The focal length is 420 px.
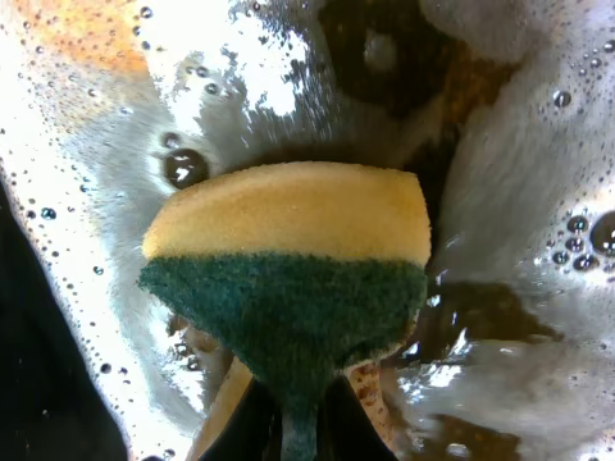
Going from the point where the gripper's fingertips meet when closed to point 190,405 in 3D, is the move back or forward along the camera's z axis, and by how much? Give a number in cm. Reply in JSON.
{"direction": "forward", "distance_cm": 2.6}

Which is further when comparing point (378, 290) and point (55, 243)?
point (55, 243)

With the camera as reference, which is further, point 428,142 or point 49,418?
point 49,418

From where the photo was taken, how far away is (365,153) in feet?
0.29

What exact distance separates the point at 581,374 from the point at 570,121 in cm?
6.5

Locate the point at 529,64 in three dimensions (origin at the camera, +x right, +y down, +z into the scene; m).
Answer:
(0.043, -0.032, 0.080)

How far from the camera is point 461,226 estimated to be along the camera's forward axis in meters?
0.09

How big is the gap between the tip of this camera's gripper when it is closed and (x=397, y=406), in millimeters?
31

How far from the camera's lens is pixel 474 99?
0.273ft

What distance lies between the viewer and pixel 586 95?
0.08m

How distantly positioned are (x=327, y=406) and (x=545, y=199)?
63 millimetres

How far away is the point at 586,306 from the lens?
0.323 feet

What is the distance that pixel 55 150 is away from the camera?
0.311 feet

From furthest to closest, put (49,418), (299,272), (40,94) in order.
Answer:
(49,418), (40,94), (299,272)

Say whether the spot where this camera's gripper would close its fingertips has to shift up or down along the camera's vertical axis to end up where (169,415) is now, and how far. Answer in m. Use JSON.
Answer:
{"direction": "down", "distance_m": 0.021}

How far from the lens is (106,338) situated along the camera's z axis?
115 mm

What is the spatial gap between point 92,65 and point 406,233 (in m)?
0.07

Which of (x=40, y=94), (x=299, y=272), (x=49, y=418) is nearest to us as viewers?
(x=299, y=272)

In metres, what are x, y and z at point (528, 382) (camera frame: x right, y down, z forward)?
(0.057, 0.039, 0.107)

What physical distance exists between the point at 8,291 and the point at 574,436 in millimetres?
154

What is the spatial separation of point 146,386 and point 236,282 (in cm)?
7.1

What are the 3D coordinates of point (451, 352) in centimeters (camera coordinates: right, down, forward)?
(3.5, 3.0, 10.1)

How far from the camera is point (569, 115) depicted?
8.3 cm

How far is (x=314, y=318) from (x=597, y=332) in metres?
0.08

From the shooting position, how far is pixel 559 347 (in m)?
0.10

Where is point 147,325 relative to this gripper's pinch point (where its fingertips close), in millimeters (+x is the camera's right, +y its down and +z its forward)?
(-41, -8, 17)

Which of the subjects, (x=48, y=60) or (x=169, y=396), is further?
(x=169, y=396)
